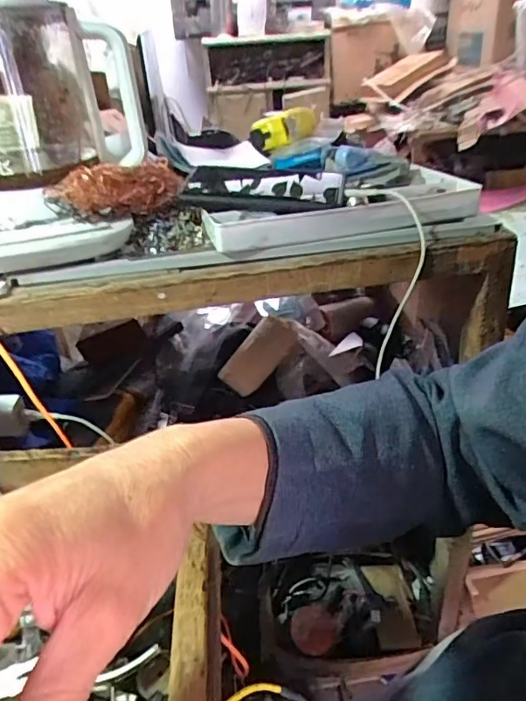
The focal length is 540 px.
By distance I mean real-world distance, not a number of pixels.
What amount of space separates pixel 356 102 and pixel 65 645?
2.802 m

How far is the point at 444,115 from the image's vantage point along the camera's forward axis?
2.292 metres

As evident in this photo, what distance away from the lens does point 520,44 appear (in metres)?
2.314

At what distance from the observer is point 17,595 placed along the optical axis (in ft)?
0.563

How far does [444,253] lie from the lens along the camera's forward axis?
20.02 inches

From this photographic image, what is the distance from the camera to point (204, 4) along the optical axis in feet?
5.999

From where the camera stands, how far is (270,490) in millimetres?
281

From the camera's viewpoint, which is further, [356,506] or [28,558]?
[356,506]

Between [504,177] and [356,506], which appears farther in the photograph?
[504,177]

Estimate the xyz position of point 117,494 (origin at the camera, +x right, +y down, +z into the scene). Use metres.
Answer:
(-0.056, 0.055, 0.208)

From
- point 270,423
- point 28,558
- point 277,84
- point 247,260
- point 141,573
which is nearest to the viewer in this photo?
point 28,558

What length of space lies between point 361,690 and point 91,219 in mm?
841

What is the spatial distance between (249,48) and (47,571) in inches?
103.10

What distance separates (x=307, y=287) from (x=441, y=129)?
6.759 ft

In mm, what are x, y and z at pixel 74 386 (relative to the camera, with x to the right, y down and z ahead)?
(-301, 58, 866)

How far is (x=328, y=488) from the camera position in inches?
11.77

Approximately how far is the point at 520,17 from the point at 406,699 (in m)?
2.743

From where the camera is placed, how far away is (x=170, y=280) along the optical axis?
0.493m

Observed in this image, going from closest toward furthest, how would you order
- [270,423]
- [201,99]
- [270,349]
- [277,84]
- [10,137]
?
1. [270,423]
2. [10,137]
3. [270,349]
4. [201,99]
5. [277,84]

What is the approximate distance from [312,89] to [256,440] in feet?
8.361

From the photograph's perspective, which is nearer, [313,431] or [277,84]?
[313,431]

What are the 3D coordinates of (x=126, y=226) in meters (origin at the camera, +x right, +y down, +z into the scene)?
(-0.127, -0.115, 0.504)

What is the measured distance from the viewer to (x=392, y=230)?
20.52 inches
